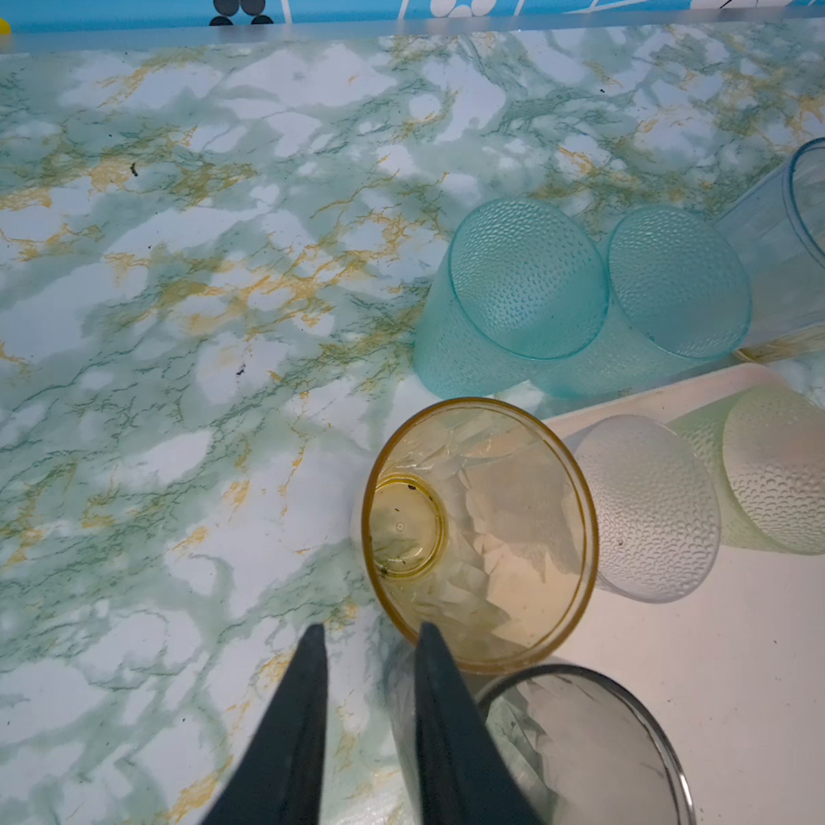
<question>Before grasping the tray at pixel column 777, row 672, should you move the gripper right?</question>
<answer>Yes</answer>
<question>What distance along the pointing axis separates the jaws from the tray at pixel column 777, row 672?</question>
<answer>Approx. 12.2 cm</answer>
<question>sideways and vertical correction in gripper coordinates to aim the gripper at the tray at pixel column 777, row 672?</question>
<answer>Right by 26.4 cm, down by 20.1 cm</answer>
